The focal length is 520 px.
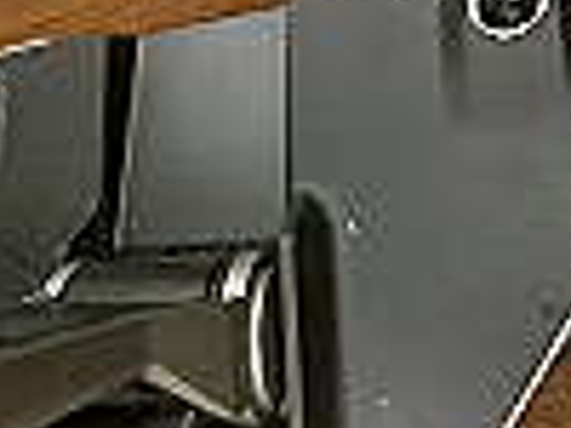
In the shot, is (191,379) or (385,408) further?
(385,408)

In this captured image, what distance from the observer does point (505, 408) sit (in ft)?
1.22

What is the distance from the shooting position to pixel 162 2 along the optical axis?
772 millimetres

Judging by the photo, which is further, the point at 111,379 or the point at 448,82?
the point at 448,82

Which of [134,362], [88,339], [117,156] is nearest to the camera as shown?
[88,339]

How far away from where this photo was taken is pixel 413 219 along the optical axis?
40.4 centimetres

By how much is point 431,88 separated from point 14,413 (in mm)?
360

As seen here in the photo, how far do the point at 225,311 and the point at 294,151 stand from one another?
6.71 inches

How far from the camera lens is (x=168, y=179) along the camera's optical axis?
0.51 meters

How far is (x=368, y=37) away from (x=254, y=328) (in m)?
0.26

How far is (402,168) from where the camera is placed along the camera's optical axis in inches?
16.25

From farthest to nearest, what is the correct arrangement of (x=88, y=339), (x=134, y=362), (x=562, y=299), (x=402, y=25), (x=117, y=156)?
(x=117, y=156)
(x=402, y=25)
(x=562, y=299)
(x=134, y=362)
(x=88, y=339)

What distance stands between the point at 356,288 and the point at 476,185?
12.0cm

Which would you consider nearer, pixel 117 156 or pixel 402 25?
pixel 402 25

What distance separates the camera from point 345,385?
15.52 inches

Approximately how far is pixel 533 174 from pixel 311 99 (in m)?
0.18

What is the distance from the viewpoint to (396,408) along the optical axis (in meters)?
0.39

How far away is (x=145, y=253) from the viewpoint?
50.7 cm

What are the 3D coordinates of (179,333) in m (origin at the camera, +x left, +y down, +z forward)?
(0.059, 0.068, 0.288)

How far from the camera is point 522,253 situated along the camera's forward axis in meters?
0.38

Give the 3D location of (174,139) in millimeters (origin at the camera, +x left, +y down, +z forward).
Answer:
(112, -75, 518)

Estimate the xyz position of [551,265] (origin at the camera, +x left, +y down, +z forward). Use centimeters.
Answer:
(-19.1, 3.7, 37.5)

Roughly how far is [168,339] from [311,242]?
0.555 feet
